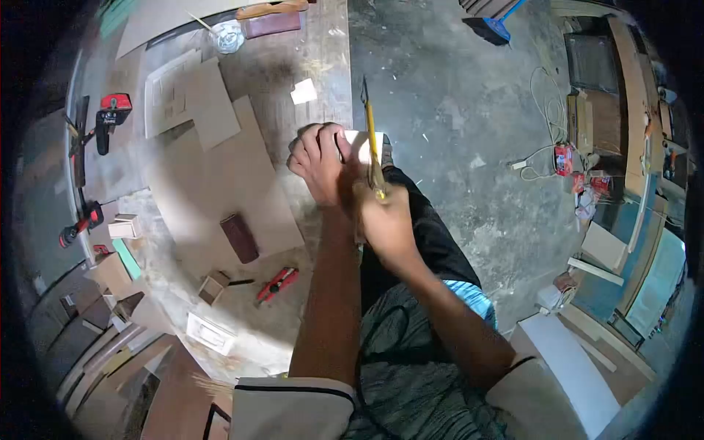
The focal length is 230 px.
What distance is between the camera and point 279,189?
403 millimetres

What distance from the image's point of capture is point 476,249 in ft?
4.690

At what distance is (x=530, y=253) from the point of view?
1.533 metres

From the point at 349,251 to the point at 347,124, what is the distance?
0.219m

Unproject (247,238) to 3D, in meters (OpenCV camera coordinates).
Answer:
(-0.218, 0.021, 0.410)

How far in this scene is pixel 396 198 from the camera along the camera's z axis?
0.928ft

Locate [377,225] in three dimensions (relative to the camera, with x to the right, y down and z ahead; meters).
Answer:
(0.023, -0.002, 0.257)

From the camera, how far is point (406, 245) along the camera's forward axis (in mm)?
257

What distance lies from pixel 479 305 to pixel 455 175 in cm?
98.0

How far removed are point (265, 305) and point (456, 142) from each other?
1246 mm

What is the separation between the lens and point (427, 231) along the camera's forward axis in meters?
0.641

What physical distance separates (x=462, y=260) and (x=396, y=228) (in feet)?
1.324

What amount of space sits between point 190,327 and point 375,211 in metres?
0.715

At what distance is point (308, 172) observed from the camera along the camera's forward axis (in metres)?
0.363

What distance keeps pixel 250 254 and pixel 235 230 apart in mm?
59

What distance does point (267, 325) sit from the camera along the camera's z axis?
1.735 feet

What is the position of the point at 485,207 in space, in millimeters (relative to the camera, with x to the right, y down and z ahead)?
(861, -135, 1341)

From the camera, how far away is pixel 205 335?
542mm
